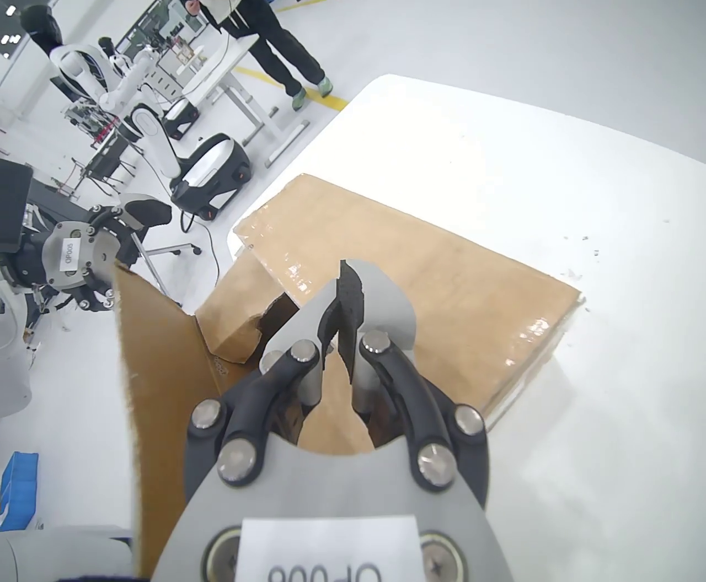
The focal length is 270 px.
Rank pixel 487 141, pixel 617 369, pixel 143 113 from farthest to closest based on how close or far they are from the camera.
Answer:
pixel 143 113 → pixel 487 141 → pixel 617 369

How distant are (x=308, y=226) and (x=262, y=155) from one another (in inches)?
86.45

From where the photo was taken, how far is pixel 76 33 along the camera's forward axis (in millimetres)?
3816

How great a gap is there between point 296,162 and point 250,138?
6.748 ft

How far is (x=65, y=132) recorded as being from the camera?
13.591 feet

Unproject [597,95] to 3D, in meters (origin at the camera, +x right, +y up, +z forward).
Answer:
(0.980, 0.720, 0.909)

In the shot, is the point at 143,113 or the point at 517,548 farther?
the point at 143,113

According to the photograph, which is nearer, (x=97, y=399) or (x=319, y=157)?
(x=319, y=157)

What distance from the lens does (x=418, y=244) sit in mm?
195

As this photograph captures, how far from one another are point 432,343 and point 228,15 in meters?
2.309

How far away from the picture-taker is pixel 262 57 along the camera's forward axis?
181.0 centimetres

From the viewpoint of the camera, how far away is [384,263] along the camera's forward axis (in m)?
0.201

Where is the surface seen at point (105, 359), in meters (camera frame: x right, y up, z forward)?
(-1.952, -0.633, 2.094)

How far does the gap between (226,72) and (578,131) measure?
1907mm

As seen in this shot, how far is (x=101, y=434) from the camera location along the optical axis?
1700 millimetres

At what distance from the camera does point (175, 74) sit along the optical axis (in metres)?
3.365

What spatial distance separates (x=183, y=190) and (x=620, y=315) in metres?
2.176

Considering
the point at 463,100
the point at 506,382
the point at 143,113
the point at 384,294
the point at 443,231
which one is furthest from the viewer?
the point at 143,113

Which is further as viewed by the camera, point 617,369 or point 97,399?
point 97,399

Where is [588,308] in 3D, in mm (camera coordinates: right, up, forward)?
(245, -27, 249)

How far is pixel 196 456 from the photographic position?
0.202ft

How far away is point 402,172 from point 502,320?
0.386 meters

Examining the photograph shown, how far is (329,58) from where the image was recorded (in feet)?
7.403
